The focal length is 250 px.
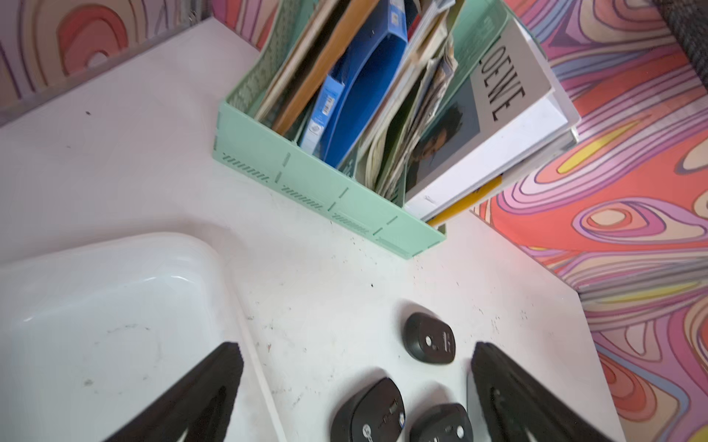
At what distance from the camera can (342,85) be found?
0.239 metres

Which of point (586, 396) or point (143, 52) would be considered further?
point (586, 396)

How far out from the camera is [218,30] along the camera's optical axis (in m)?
0.421

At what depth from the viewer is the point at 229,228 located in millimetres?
291

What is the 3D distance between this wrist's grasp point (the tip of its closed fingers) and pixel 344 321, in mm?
233

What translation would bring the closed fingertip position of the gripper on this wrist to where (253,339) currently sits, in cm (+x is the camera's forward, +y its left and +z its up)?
(15.7, 10.4, -6.6)

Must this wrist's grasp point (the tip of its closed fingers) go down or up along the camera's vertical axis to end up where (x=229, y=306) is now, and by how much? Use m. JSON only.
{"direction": "down", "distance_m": 0.035}

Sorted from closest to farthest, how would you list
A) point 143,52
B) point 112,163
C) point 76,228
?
point 76,228
point 112,163
point 143,52

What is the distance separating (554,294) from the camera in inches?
25.66

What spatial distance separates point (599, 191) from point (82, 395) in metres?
0.840

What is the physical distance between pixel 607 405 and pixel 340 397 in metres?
0.683

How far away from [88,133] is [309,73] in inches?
9.50

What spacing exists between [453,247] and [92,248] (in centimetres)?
52.4

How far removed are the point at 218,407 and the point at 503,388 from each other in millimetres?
95

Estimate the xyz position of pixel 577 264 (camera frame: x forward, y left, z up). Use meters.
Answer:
(0.700, -0.631, -0.125)

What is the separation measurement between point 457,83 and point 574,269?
694 millimetres

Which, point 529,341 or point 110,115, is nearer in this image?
point 110,115

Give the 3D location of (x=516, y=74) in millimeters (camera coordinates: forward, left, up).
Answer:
(255, -167, 139)

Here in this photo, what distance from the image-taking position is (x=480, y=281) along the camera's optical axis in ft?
1.664

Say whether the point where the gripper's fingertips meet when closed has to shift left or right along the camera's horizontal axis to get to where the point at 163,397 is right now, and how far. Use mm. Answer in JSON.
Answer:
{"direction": "left", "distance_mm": 54}

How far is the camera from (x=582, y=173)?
52.0cm

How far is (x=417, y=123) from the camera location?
0.279m

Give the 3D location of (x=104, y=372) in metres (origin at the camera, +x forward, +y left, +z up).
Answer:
(0.195, 0.198, -0.115)

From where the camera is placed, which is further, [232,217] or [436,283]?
[436,283]

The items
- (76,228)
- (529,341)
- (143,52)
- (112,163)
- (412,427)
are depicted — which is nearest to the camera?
(76,228)

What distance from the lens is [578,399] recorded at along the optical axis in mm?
509

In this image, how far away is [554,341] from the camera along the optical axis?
1.829ft
